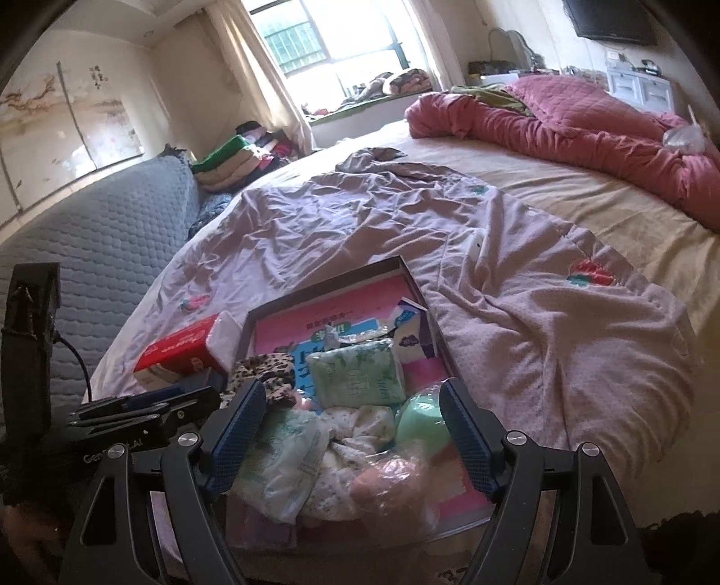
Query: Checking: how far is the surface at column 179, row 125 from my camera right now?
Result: That's 1824mm.
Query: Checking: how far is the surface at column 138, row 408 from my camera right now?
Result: That's 151mm.
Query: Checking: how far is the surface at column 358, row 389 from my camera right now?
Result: That's 214mm.
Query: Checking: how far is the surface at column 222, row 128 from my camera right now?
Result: That's 2091mm.
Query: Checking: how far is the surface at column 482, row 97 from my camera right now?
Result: That's 700mm.
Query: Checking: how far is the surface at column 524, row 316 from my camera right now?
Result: That's 218mm.
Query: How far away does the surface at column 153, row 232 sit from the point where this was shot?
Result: Looks like 1012mm.
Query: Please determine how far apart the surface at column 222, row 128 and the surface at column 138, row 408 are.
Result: Around 2909mm.
